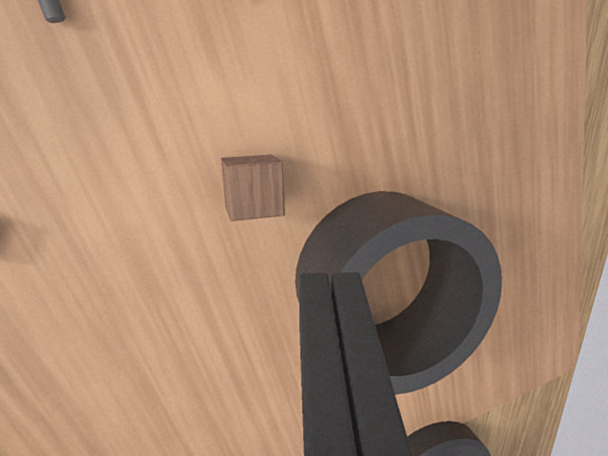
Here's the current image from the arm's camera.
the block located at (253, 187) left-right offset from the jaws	Left 27mm
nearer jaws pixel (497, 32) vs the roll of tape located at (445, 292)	The roll of tape located at (445, 292)
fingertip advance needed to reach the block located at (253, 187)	78mm
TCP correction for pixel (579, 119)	Right 171mm, up 17mm
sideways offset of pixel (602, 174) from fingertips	Right 202mm
